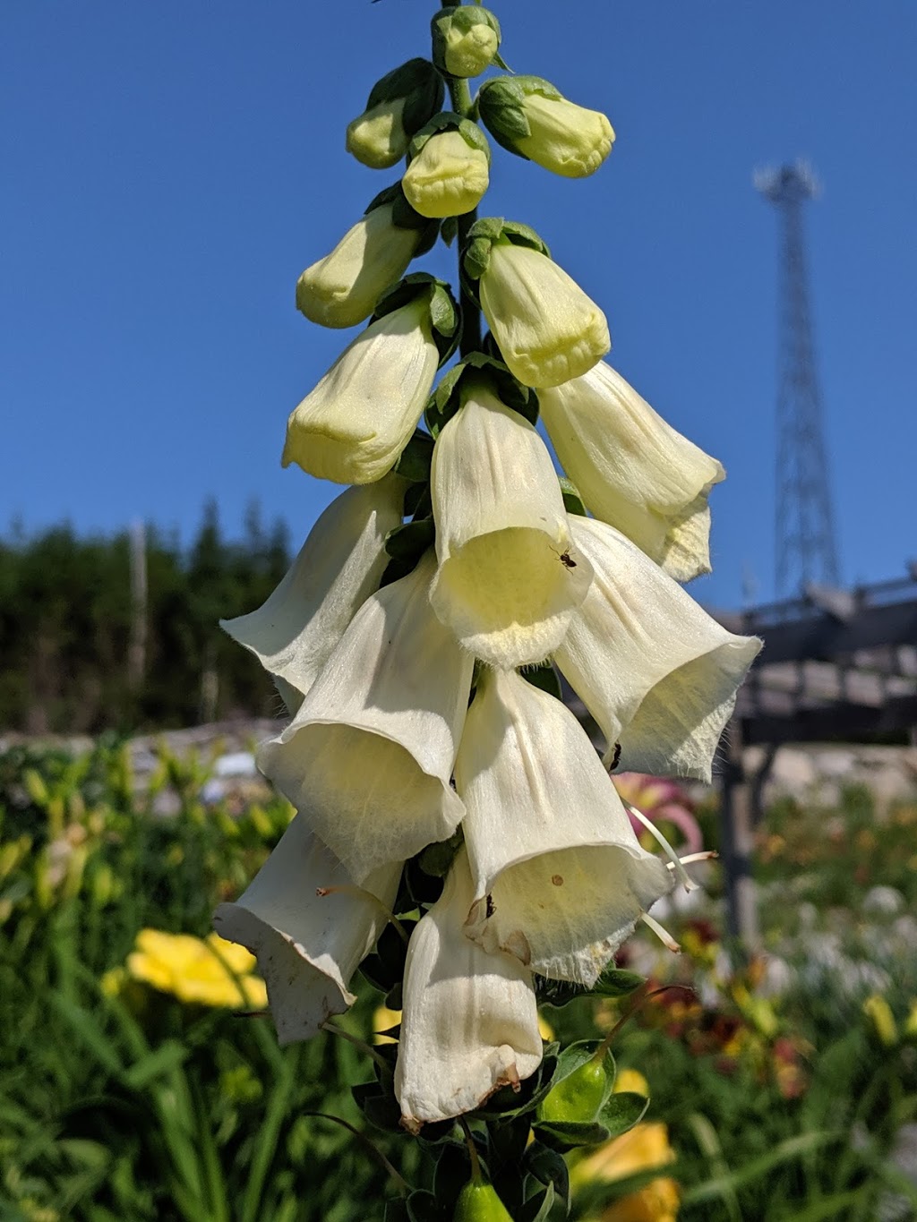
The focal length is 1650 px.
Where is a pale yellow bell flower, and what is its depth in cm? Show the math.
Position in the image: (381, 732)
Opposite edges: (354, 879), (429, 554)
Size in the image = √((429 − 354)² + (879 − 554)²) = 334 px
True size ≈ 5.1 cm
Depth = focal length × true size ÷ size in the image = 1650 × 5.1 ÷ 334 = 25.2 cm
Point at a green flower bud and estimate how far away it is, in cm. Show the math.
Position in the image: (545, 124)
Opposite edges: (481, 92), (605, 157)
Size in the image = √((605 − 481)² + (157 − 92)²) = 140 px
True size ≈ 2.3 cm
Depth = focal length × true size ÷ size in the image = 1650 × 2.3 ÷ 140 = 27.1 cm
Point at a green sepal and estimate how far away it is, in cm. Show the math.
Position in the image: (465, 388)
Opposite edges: (431, 396), (529, 388)
Size in the image = √((529 − 431)² + (396 − 388)²) = 98 px
True size ≈ 1.6 cm
Depth = focal length × true size ÷ size in the image = 1650 × 1.6 ÷ 98 = 26.9 cm
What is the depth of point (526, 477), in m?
0.255
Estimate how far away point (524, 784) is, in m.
0.252
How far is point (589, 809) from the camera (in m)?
0.251
